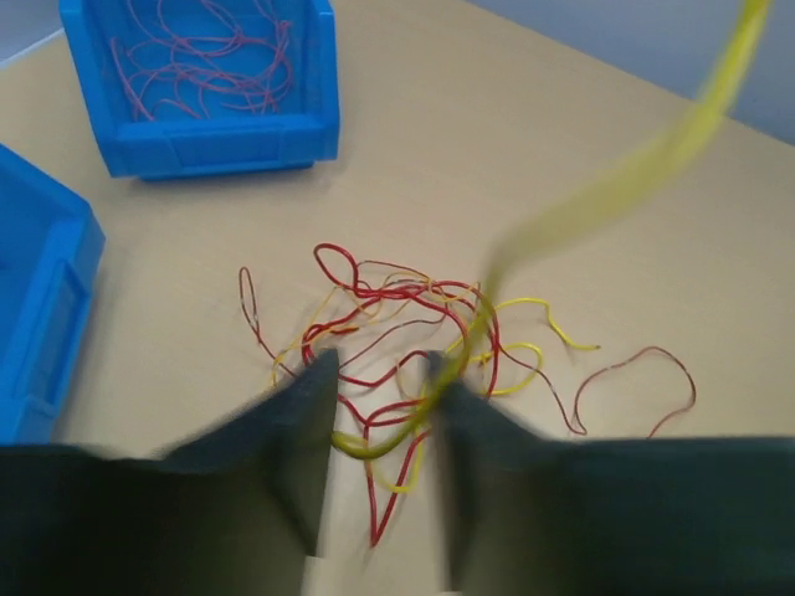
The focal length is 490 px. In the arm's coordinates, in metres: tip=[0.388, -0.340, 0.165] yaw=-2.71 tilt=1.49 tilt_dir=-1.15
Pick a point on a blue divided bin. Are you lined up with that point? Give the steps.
Blue divided bin: at (51, 235)
Going straight down, the gripper lands at: (351, 483)
Error right in the picture ≈ -0.167 m
Error up in the picture ≈ 0.101 m
Picture right, in the arm's axes = (cos(yaw), sin(yaw)) = (cos(-2.71), sin(-2.71)) = (-0.908, -0.418)
Picture up, in the arm's axes = (-sin(yaw), cos(yaw)) = (0.418, -0.908)
Move = error right · picture right + error up · picture up = -0.167 · (-0.908, -0.418) + 0.101 · (0.418, -0.908) = (0.194, -0.022) m
New position = tip + move = (0.388, -0.340) + (0.194, -0.022) = (0.582, -0.362) m
Length of the move = √(0.194² + (-0.022)²) = 0.195 m
Lined up (within 0.02 m)? 0.195 ≥ 0.02, so no
